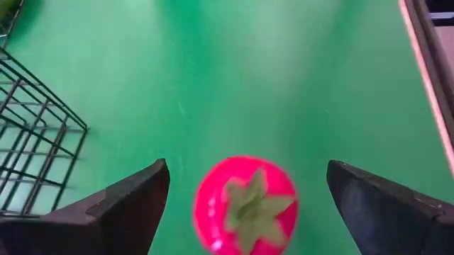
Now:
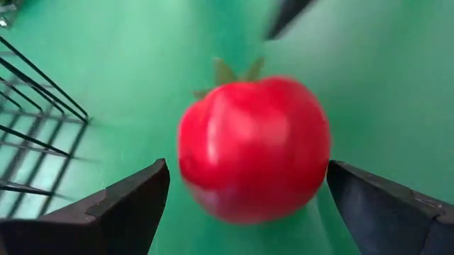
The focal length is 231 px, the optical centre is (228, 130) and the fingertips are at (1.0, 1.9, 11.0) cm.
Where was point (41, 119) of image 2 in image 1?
[46, 130]
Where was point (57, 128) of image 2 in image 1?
[62, 137]
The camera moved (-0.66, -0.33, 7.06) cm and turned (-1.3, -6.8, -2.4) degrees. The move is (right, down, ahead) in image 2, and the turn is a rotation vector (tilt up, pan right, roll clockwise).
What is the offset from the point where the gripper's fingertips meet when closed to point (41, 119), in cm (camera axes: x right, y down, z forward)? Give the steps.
In image 1: (46, 130)
Lens distortion: small
Corrected for the turn = (46, 130) rotated by (1.3, 6.8, 2.4) degrees = (87, 118)
Parallax in x = 87 − 41 = 46 px
Pixels from centre = 87 − 228 = -141 px
Depth = (focal length × move right − pixels from centre × move ahead) / parallax = (231 × (-0.66) − (-141) × 7.06) / 46 = (-152.46 − (-995.46)) / 46 = 843 / 46 = 18.3 cm
Right of the camera ≈ -15.1 cm
Down from the camera ≈ -0.9 cm
From the fingertips = (right, down, depth) − fingertips = (-15.1, -0.9, 18.3) − (1.0, 1.9, 11.0) = (-16.1, -2.8, 7.3) cm
Between the fingers? no
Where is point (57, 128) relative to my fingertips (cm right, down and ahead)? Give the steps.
In image 1: (62, 137)
Lens distortion: small
Corrected for the turn = (62, 137) rotated by (1.3, 6.8, 2.4) degrees = (100, 126)
Parallax in x = 100 − 57 = 43 px
Pixels from centre = 100 − 228 = -128 px
Depth = (focal length × move right − pixels from centre × move ahead) / parallax = (231 × (-0.66) − (-128) × 7.06) / 43 = (-152.46 − (-903.68)) / 43 = 751.22 / 43 = 17.5 cm
Right of the camera ≈ -13.2 cm
Down from the camera ≈ -0.1 cm
From the fingertips = (right, down, depth) − fingertips = (-13.2, -0.1, 17.5) − (1.0, 1.9, 11.0) = (-14.2, -2.0, 6.5) cm
Between the fingers? no
